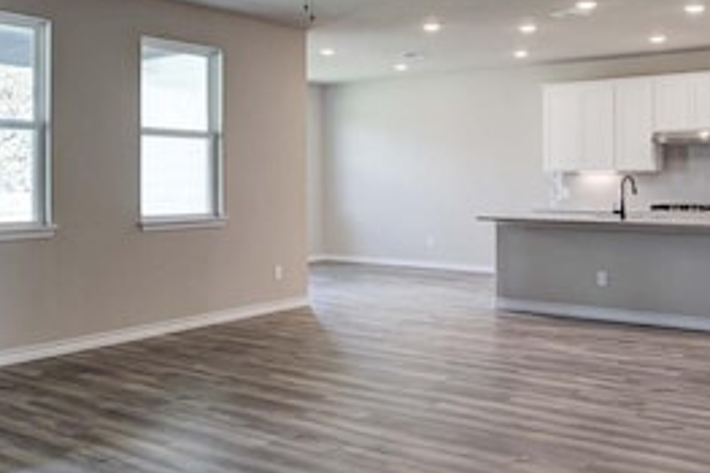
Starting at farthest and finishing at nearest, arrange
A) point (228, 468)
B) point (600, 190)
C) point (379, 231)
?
1. point (379, 231)
2. point (600, 190)
3. point (228, 468)

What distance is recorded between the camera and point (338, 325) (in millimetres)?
7003

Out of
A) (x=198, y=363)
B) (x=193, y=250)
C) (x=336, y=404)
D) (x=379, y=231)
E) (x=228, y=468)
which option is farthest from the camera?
(x=379, y=231)

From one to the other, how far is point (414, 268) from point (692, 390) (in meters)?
6.52

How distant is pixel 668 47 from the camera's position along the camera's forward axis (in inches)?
356

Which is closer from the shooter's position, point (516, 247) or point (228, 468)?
point (228, 468)

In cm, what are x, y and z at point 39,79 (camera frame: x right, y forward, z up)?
(-226, 575, 113)

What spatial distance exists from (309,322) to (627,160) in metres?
4.42

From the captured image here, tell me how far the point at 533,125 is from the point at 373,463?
298 inches

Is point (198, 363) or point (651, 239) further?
point (651, 239)

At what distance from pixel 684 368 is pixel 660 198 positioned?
14.7ft

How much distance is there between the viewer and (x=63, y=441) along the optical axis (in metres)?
3.95

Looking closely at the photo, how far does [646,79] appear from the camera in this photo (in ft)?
29.9

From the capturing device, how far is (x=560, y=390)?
16.0 ft

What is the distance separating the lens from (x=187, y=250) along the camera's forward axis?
688 cm

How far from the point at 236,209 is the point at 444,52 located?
11.4ft

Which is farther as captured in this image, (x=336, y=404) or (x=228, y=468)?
(x=336, y=404)

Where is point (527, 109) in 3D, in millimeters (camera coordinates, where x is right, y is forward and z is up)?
(2218, 10522, 1655)

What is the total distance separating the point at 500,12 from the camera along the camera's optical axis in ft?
23.2

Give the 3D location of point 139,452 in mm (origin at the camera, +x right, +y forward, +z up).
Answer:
(-982, 3795, -967)

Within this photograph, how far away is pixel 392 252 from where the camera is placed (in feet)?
38.8

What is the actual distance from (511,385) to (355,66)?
6.32 metres

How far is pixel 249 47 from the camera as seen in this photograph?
7.40 metres
